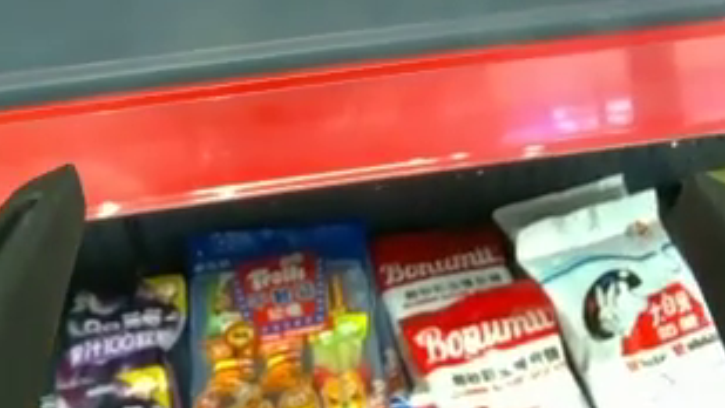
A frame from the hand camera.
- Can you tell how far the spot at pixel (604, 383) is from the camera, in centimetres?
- 59.8 centimetres
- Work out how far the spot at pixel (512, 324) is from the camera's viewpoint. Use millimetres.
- 607 millimetres
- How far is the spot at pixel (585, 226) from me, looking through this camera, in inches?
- 26.2 inches
